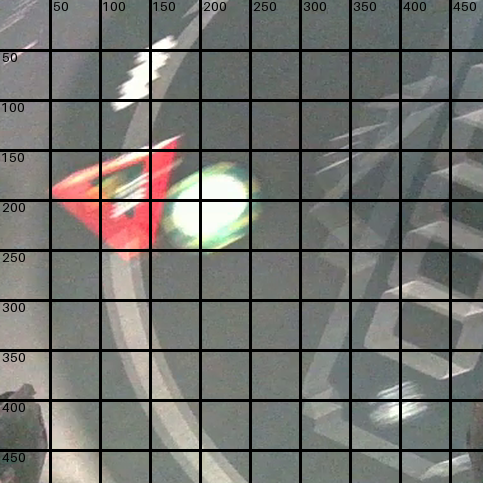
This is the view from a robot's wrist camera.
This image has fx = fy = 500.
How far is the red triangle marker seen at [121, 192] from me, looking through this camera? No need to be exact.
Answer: 27 centimeters
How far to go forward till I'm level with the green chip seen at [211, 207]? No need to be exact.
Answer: 17 centimeters
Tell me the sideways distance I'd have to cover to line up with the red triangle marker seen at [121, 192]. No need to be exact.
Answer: 7 centimeters left
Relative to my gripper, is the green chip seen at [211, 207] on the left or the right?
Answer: left
